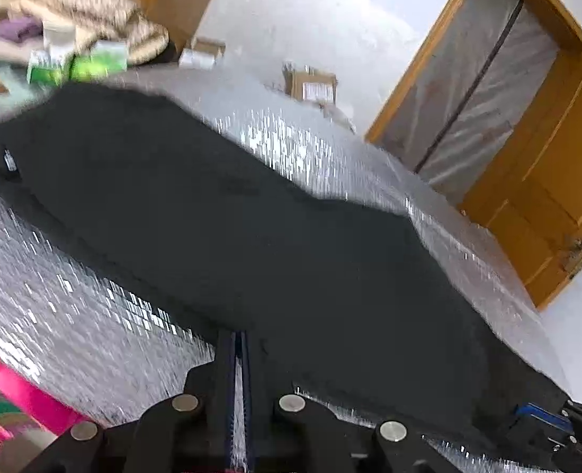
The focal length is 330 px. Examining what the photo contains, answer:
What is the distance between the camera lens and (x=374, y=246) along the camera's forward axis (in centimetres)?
26.3

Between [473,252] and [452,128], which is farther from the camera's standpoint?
[452,128]

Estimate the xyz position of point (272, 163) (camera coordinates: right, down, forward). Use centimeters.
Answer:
(-1.8, -7.5, 33.2)

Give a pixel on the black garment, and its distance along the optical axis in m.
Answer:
(222, 219), 0.194 m

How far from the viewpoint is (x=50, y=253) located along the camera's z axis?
0.124 metres

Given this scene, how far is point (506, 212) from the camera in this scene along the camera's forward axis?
141.7 centimetres

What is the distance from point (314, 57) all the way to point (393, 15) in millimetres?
441

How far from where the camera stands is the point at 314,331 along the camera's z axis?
0.172 m

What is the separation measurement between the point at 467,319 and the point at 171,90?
441mm

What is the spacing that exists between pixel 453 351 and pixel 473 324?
0.072 metres

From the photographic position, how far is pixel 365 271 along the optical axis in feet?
0.766

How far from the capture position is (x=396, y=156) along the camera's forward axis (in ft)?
5.947

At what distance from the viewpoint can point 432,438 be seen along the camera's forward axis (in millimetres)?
157

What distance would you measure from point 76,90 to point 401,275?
300mm

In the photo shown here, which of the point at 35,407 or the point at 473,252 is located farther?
the point at 473,252

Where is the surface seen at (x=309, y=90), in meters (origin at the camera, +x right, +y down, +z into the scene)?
(0.095, -0.614, 1.283)

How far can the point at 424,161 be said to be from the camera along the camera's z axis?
1811 millimetres

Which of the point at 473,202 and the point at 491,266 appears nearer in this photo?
the point at 491,266
